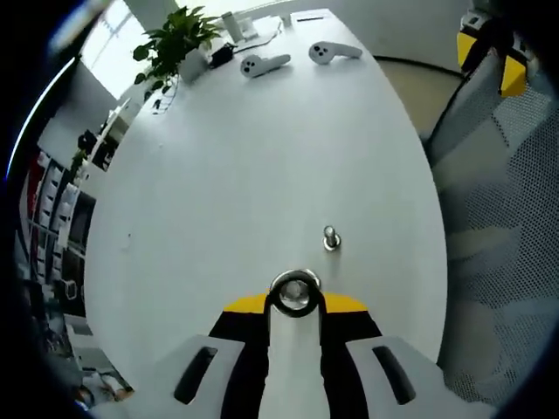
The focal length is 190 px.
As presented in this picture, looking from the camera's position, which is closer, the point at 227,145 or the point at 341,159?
the point at 341,159

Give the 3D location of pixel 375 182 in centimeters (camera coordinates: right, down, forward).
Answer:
(10.6, -3.8, 21.6)

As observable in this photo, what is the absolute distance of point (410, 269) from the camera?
6.78 inches

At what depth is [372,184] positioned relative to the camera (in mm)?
216

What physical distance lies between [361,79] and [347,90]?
56mm

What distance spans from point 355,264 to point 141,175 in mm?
548

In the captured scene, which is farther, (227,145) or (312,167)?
(227,145)

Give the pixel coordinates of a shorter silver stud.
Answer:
(330, 237)

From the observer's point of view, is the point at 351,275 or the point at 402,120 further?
the point at 402,120

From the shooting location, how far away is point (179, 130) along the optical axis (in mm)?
394

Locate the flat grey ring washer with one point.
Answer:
(293, 292)

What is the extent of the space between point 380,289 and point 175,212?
0.340 meters

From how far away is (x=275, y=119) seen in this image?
29.9 cm

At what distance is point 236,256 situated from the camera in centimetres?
23.0

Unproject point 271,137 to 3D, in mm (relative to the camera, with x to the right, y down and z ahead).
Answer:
(-33, -123, 284)

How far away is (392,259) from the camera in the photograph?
18.2cm

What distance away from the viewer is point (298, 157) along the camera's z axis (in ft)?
0.840

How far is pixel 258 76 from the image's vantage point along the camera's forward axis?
0.385 m

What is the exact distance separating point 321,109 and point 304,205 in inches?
7.09
